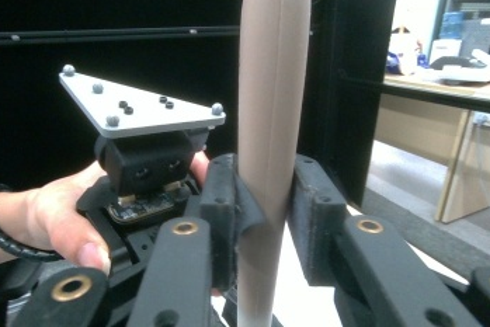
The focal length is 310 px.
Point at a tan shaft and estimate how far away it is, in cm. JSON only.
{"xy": [275, 11], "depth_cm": 7.4}
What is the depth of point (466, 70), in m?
1.678
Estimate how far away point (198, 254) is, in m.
0.061
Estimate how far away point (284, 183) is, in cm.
9.2
